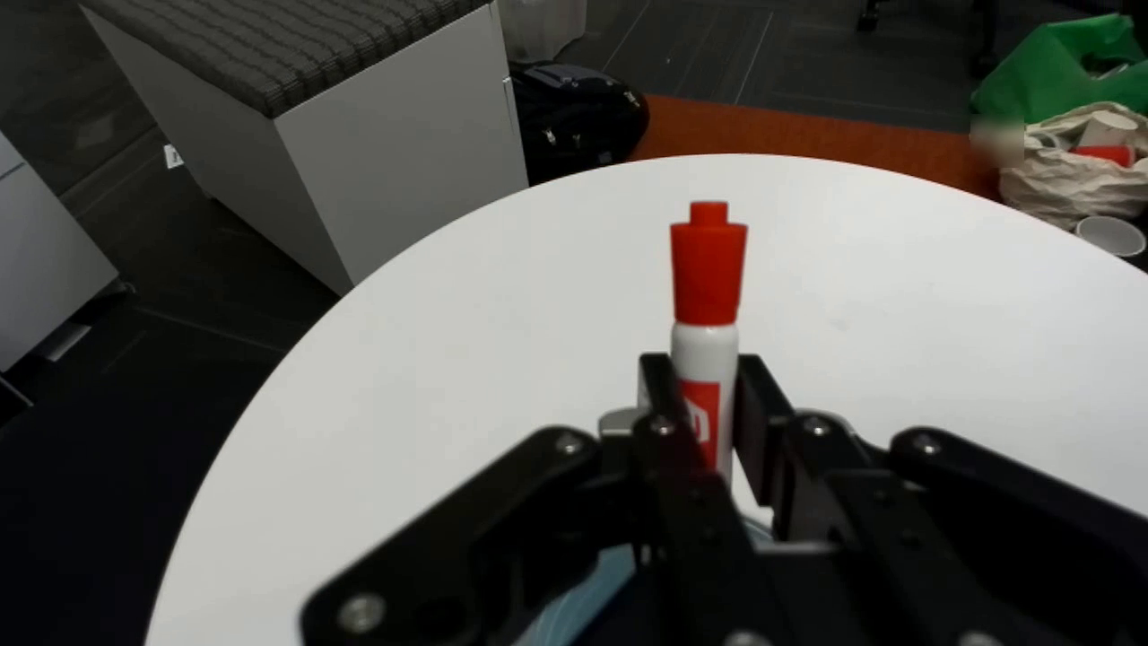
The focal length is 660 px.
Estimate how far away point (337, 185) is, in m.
1.065
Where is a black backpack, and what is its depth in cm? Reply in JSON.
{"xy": [584, 113], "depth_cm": 149.2}
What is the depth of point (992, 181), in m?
1.447
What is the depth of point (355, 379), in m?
0.393
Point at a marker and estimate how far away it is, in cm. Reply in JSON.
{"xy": [707, 240], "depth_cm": 14.7}
